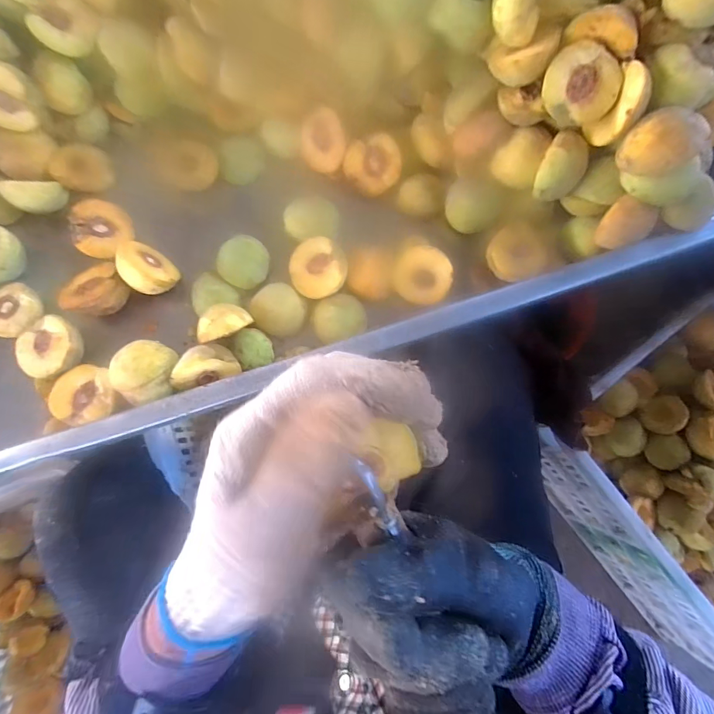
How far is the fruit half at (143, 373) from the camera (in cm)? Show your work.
Edge pixels: (110, 361), (177, 361)
Real span ≈ 6.5 cm
Span in the image = 177 - 110 = 67 px
Focal length ≈ 390 px
Distance from the camera = focal length × real span / span in the image = 390 × 6.5 / 67 = 37.8 cm
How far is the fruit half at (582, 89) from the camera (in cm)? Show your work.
Edge pixels: (582, 40), (582, 126)
Real span ≈ 7.8 cm
Span in the image = 126 - 40 = 86 px
Distance from the camera = focal length × real span / span in the image = 390 × 7.8 / 86 = 35.4 cm
